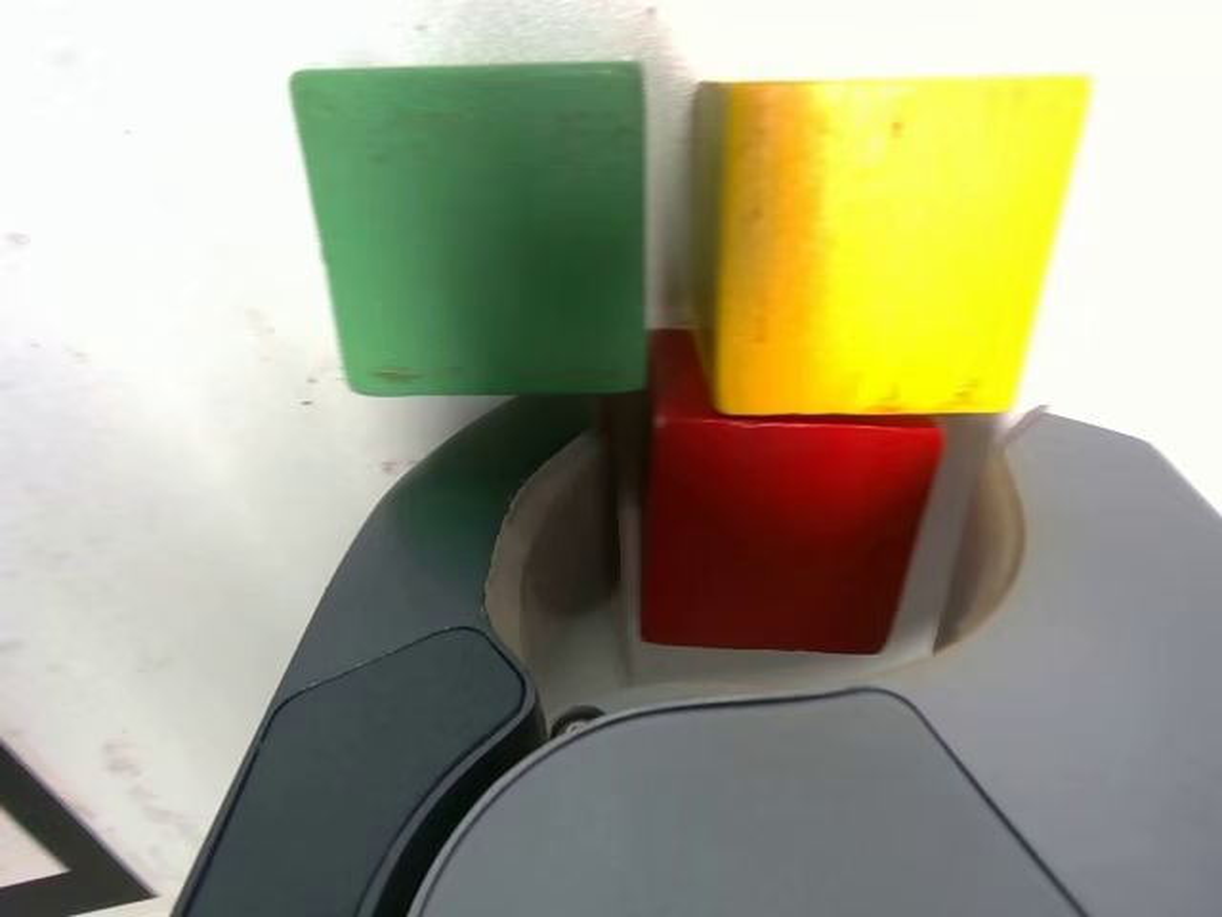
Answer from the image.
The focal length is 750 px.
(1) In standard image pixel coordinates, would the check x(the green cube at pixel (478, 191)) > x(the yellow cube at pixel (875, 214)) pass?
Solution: no
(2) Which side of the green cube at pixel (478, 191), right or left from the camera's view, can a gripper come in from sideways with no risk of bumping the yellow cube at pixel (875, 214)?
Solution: left
